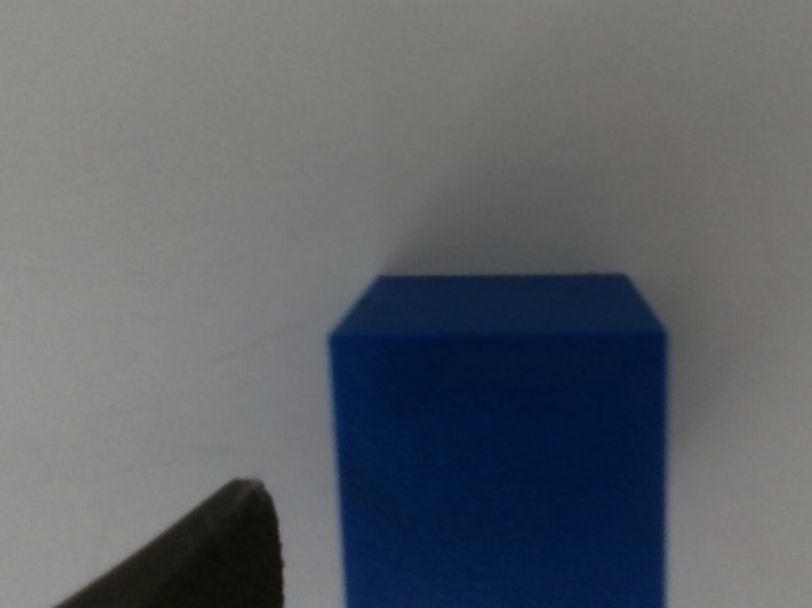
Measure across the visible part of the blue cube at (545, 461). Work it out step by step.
Physical span ≈ 5.0 cm
Endpoints: (338, 461), (665, 461)
Span in pixels = 665 - 338 = 327 px
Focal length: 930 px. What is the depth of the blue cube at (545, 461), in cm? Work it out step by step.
Distance from the camera = focal length * physical span / span in pixels = 930 * 5.0 / 327 = 14.2 cm
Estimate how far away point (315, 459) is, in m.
0.19
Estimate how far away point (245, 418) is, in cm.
19.1
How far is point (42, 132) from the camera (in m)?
0.18
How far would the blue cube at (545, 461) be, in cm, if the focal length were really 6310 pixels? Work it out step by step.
Distance from the camera = focal length * physical span / span in pixels = 6310 * 5.0 / 327 = 96.5 cm
